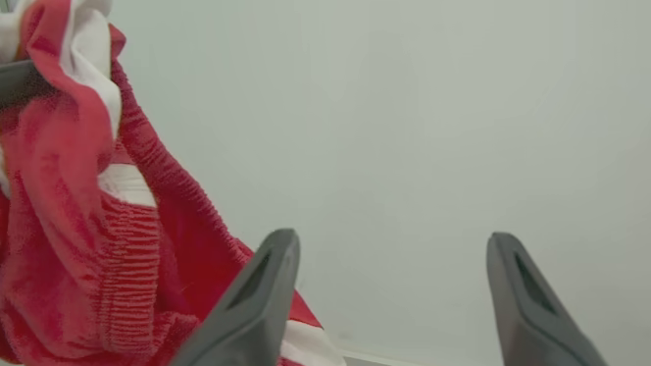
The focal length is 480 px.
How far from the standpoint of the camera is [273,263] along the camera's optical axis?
0.10 m

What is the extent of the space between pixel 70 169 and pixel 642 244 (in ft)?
2.10

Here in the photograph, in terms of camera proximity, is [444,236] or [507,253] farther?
[444,236]

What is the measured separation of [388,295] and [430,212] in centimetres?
17.3

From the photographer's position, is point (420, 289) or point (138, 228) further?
point (420, 289)

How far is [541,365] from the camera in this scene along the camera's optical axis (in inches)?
2.77

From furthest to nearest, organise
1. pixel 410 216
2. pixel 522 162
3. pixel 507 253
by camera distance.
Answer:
pixel 410 216
pixel 522 162
pixel 507 253

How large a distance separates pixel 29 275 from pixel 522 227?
59.5 centimetres

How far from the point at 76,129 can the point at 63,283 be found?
0.176 ft

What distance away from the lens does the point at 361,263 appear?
0.79 m

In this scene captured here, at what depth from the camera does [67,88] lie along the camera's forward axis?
17.7 cm

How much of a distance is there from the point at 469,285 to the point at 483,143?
22.3cm

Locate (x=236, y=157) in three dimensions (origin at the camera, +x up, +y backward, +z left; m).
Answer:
(0.042, -0.844, 0.149)

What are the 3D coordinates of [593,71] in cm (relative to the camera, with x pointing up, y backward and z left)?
(13.7, -54.4, -32.2)

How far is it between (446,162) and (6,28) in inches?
21.82

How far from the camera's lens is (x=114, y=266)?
165mm

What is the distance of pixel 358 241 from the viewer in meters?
0.78

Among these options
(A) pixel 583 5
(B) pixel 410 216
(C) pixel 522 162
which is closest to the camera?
(A) pixel 583 5

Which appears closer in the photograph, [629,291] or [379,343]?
[629,291]

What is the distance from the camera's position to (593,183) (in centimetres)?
57.6

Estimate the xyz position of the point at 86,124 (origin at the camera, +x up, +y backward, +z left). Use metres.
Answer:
(0.019, -0.170, 0.078)

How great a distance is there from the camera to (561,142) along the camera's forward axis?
58.4 centimetres

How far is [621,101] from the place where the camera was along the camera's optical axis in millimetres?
537
